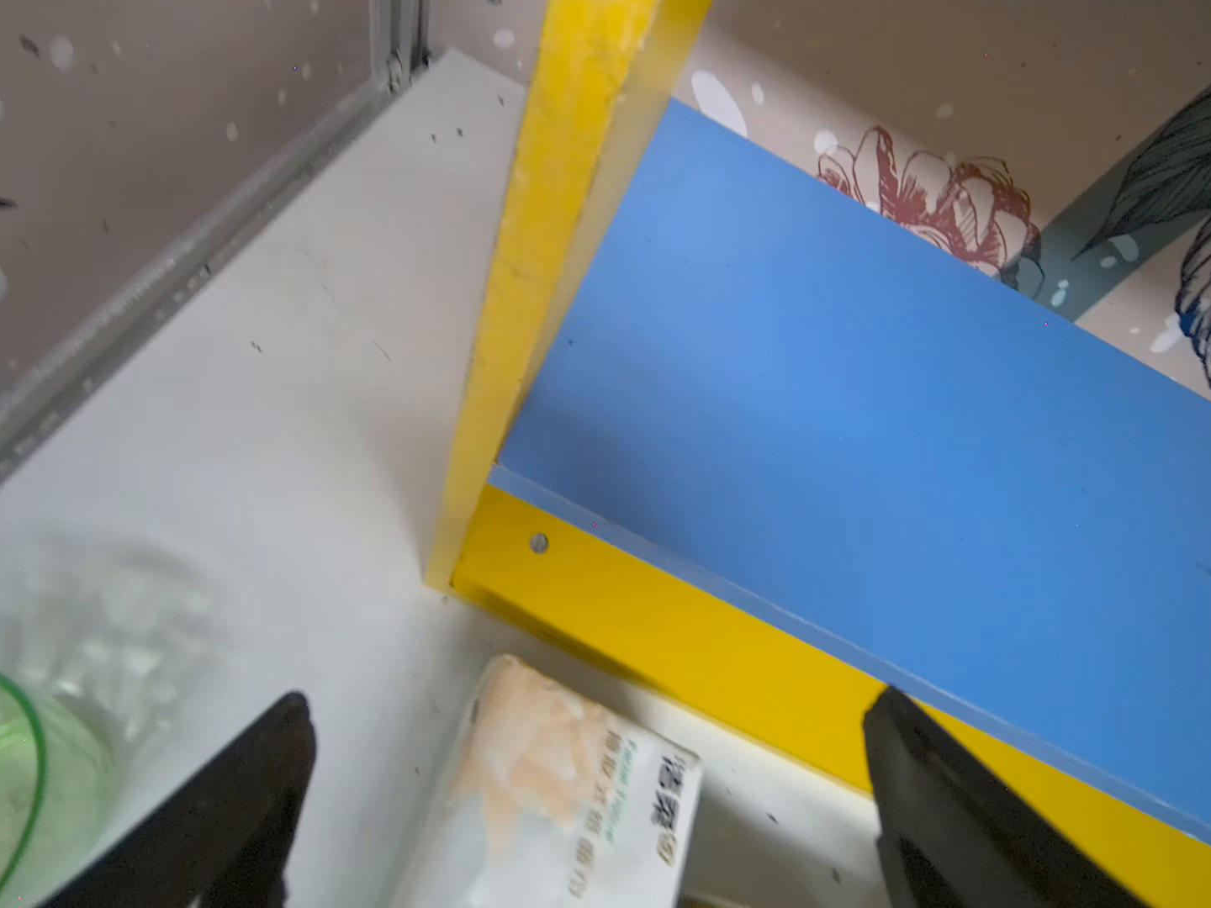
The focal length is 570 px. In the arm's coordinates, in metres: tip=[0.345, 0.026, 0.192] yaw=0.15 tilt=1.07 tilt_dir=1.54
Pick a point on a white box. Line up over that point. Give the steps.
White box: at (564, 783)
Going straight down, the gripper lands at: (479, 750)
Error right in the image ≈ 0.031 m
Error up in the image ≈ -0.009 m
Image right, in the arm's axes = (cos(yaw), sin(yaw)) = (cos(0.15), sin(0.15)) = (0.989, 0.149)
Image up, in the arm's axes = (-sin(yaw), cos(yaw)) = (-0.149, 0.989)
Move = error right × image right + error up × image up = 0.031 × (0.989, 0.149) + (-0.009) × (-0.149, 0.989) = (0.032, -0.004) m
Target = tip + move = (0.345, 0.026) + (0.032, -0.004) = (0.377, 0.022) m
Length of the move = √(0.032² + (-0.004)²) = 0.032 m
Lined up before moving (within 0.02 m)? 0.032 ≥ 0.02, so no
